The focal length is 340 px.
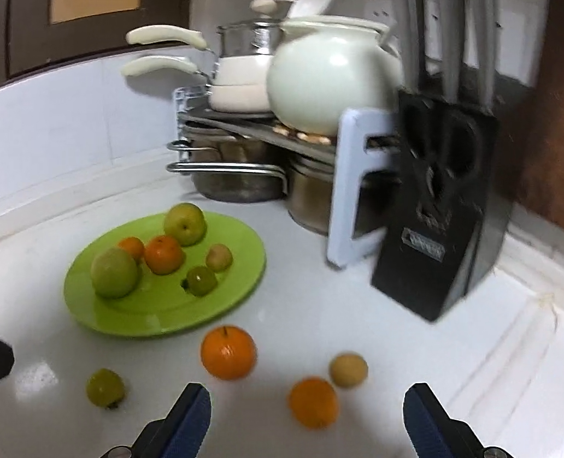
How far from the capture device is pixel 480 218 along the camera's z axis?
24.1cm

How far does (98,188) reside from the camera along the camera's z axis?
537 millimetres

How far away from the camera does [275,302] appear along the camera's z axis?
0.31 metres

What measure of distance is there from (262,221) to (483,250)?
0.932 feet

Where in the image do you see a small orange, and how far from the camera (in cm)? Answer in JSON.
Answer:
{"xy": [313, 402], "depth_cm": 19.1}

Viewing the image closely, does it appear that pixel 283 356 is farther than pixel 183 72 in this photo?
No

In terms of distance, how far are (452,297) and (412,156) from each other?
136mm

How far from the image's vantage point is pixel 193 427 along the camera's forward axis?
86mm

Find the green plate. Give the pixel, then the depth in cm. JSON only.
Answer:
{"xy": [226, 297], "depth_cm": 29.2}

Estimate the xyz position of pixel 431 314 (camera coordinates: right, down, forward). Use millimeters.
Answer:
(139, 76, 285)

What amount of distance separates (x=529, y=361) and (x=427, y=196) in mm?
189

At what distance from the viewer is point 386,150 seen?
0.32 meters

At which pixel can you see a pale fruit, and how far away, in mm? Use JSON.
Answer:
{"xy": [349, 369], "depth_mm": 218}

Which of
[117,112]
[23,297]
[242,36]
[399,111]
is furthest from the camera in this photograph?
[117,112]

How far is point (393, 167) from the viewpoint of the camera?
33.7 cm

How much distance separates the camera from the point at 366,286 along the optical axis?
1.108ft

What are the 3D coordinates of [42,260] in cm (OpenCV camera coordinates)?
(-33.4, 2.4, 38.1)

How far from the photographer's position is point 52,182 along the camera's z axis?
487 mm

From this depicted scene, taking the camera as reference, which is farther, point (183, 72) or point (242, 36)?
point (183, 72)

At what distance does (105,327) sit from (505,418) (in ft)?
1.12
